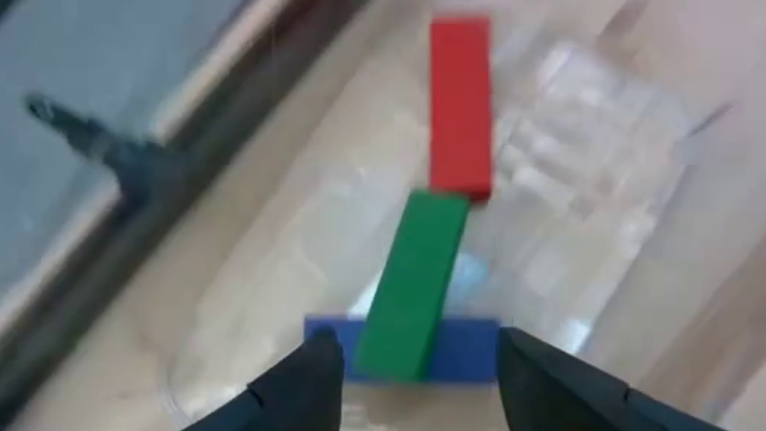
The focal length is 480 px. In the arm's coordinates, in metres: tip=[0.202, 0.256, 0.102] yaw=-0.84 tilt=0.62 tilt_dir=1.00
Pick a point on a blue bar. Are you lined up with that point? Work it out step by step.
Blue bar: pixel (466, 350)
Where the gripper would land, going straight down: (437, 366)
Gap right in the picture ≈ 0.011 m
Gap up in the picture ≈ 0.005 m
Picture right, in the arm's axes = (cos(yaw), sin(yaw)) = (cos(-0.84), sin(-0.84)) = (0.667, -0.745)
Picture up, in the arm's axes = (-sin(yaw), cos(yaw)) = (0.745, 0.667)
Move = gap right × picture right + gap up × picture up = 0.011 × (0.667, -0.745) + 0.005 × (0.745, 0.667) = (0.011, -0.005) m
Target = tip + move = (0.202, 0.256) + (0.011, -0.005) = (0.213, 0.251) m
Distance to move = √(0.011² + (-0.005)²) = 0.012 m
Lined up (within 0.02 m)? 0.012 < 0.02, so yes
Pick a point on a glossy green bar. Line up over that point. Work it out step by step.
Glossy green bar: pixel (412, 283)
Where the gripper would land, going straight down: (437, 366)
Gap right in the picture ≈ -0.007 m
Gap up in the picture ≈ 0.028 m
Picture right, in the arm's axes = (cos(yaw), sin(yaw)) = (cos(-0.84), sin(-0.84)) = (0.667, -0.745)
Picture up, in the arm's axes = (-sin(yaw), cos(yaw)) = (0.745, 0.667)
Move = gap right × picture right + gap up × picture up = -0.007 × (0.667, -0.745) + 0.028 × (0.745, 0.667) = (0.016, 0.024) m
Target = tip + move = (0.202, 0.256) + (0.016, 0.024) = (0.218, 0.280) m
Distance to move = √(0.016² + 0.024²) = 0.029 m
Lined up to begin with (within 0.02 m)? 0.029 ≥ 0.02, so no
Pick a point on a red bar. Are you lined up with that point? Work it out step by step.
Red bar: pixel (460, 102)
Where the gripper would land, going straight down: (437, 366)
Gap right in the picture ≈ 0.013 m
Gap up in the picture ≈ 0.103 m
Picture right, in the arm's axes = (cos(yaw), sin(yaw)) = (cos(-0.84), sin(-0.84)) = (0.667, -0.745)
Picture up, in the arm's axes = (-sin(yaw), cos(yaw)) = (0.745, 0.667)
Move = gap right × picture right + gap up × picture up = 0.013 × (0.667, -0.745) + 0.103 × (0.745, 0.667) = (0.085, 0.059) m
Target = tip + move = (0.202, 0.256) + (0.085, 0.059) = (0.287, 0.315) m
Distance to move = √(0.085² + 0.059²) = 0.103 m
Lined up (within 0.02 m)? 0.103 ≥ 0.02, so no
